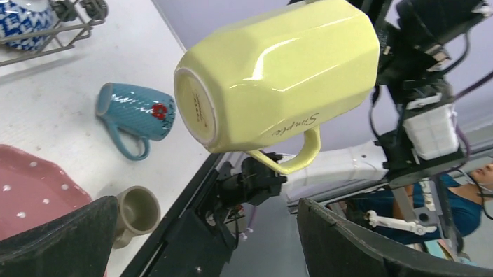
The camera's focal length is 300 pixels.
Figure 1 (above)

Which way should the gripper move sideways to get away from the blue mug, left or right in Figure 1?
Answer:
right
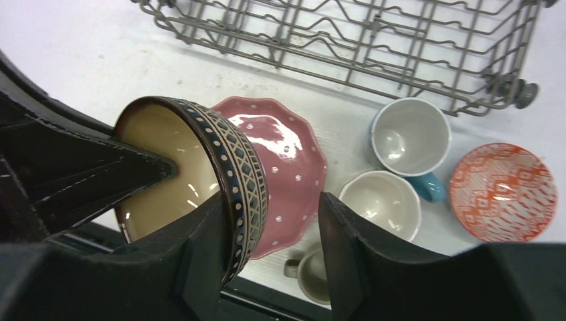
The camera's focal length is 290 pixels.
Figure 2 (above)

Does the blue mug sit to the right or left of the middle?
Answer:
right
